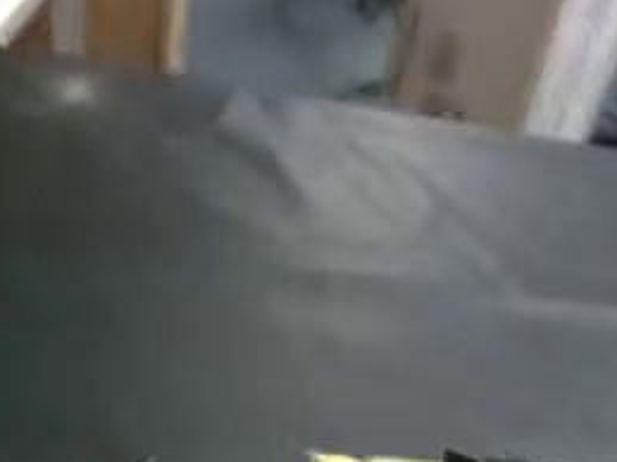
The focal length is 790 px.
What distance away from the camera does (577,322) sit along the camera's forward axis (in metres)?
0.390

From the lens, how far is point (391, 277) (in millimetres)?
388

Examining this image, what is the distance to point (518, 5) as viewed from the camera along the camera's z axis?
3.889ft

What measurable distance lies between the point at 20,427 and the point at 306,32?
2.902m

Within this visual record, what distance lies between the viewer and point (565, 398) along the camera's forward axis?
1.119 feet

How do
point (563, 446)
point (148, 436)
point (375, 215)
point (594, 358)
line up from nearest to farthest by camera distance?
point (148, 436) < point (563, 446) < point (594, 358) < point (375, 215)

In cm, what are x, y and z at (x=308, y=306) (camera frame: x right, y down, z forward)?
(0.0, 3.4, 35.5)

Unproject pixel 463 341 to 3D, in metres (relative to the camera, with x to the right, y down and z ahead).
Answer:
(0.070, 0.051, 0.358)

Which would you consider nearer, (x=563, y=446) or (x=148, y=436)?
(x=148, y=436)

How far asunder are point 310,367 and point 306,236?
95mm

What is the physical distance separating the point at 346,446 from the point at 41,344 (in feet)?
0.409

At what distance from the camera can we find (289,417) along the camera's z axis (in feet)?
0.976

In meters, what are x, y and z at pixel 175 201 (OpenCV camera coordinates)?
(-0.069, -0.015, 0.402)

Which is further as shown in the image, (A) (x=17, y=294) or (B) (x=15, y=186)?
(B) (x=15, y=186)

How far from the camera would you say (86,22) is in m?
1.060

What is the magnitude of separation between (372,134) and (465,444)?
0.252 metres

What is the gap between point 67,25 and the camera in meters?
1.071

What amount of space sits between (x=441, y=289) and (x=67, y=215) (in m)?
0.185

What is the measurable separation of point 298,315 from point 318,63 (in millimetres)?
2538

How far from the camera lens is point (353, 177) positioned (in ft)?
1.516

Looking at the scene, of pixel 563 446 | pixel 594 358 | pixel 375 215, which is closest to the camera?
pixel 563 446

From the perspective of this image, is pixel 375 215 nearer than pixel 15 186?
No

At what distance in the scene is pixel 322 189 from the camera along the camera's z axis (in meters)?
0.442
